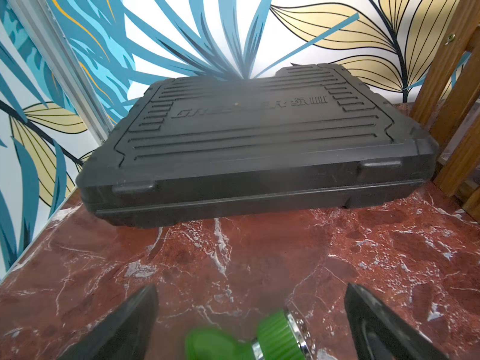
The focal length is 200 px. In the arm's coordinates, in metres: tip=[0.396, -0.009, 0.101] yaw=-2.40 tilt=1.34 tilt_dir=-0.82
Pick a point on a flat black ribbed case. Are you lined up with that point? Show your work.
Flat black ribbed case: pixel (243, 139)
Spot straight below the gripper: (254, 333)
Gap right in the image ~ -0.009 m
Gap up in the image ~ 0.152 m
Image right, in the arm's axes = (cos(yaw), sin(yaw)) = (cos(-2.40), sin(-2.40)) = (-0.737, -0.675)
Image up, in the arm's axes = (-sin(yaw), cos(yaw)) = (0.675, -0.737)
Move = gap right * image right + gap up * image up = -0.009 * (-0.737, -0.675) + 0.152 * (0.675, -0.737) = (0.109, -0.106) m
New position = tip + move = (0.396, -0.009) + (0.109, -0.106) = (0.505, -0.115) m
Length of the move = sqrt(0.109**2 + (-0.106)**2) = 0.152 m
Lined up (within 0.02 m)? 0.152 >= 0.02, so no
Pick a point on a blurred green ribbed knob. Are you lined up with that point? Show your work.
Blurred green ribbed knob: pixel (274, 330)
Spot straight below the gripper: (254, 333)
Gap right in the image ~ 0.013 m
Gap up in the image ~ 0.001 m
Image right, in the arm's axes = (cos(yaw), sin(yaw)) = (cos(-2.40), sin(-2.40)) = (-0.737, -0.675)
Image up, in the arm's axes = (-sin(yaw), cos(yaw)) = (0.675, -0.737)
Move = gap right * image right + gap up * image up = 0.013 * (-0.737, -0.675) + 0.001 * (0.675, -0.737) = (-0.009, -0.010) m
New position = tip + move = (0.396, -0.009) + (-0.009, -0.010) = (0.387, -0.019) m
Length of the move = sqrt((-0.009)**2 + (-0.010)**2) = 0.013 m
Lined up (within 0.02 m)? 0.013 < 0.02, so yes
